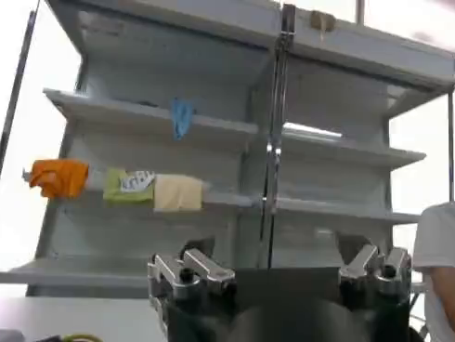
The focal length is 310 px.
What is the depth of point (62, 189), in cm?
114.4
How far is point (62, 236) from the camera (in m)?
1.46
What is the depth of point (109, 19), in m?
1.31
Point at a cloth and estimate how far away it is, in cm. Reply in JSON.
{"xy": [58, 175], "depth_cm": 115.1}
